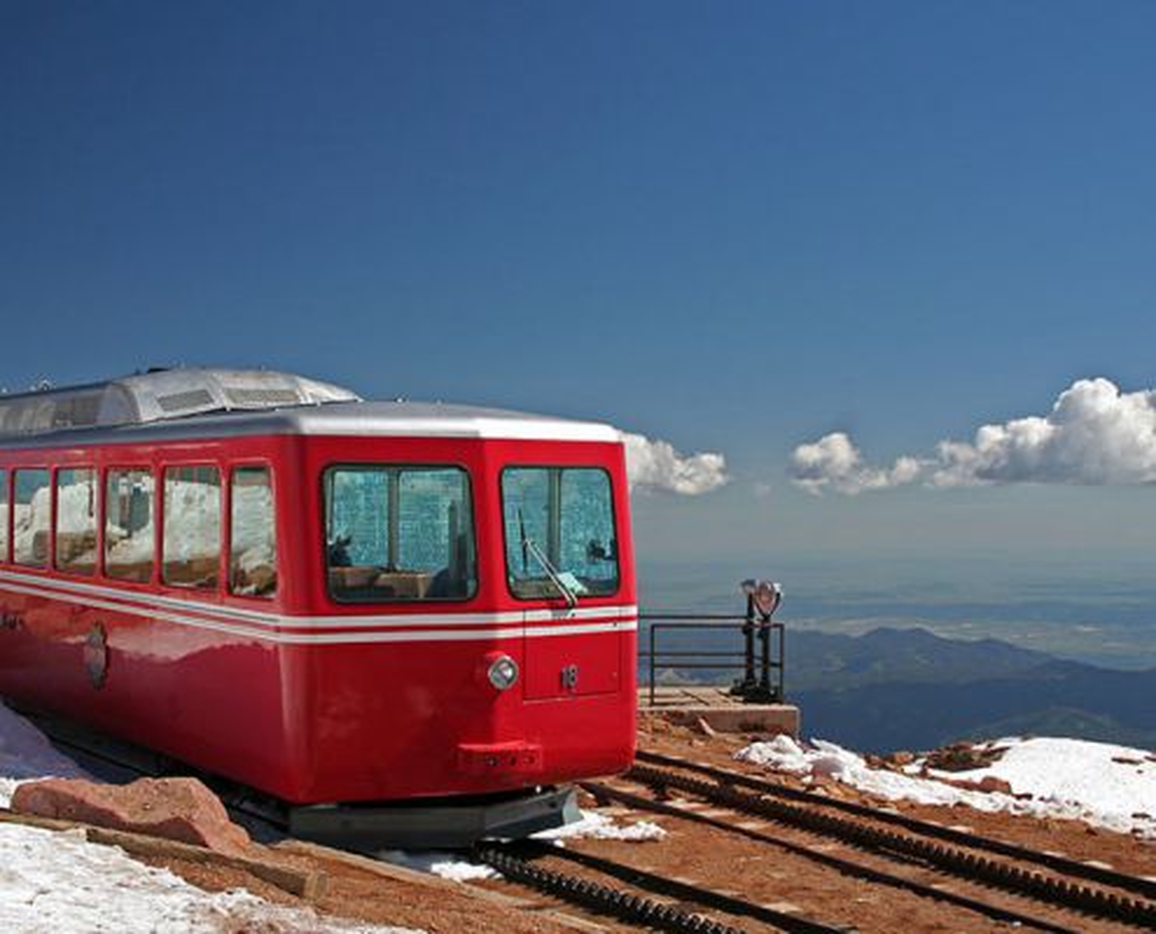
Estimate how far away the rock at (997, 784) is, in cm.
1575.8
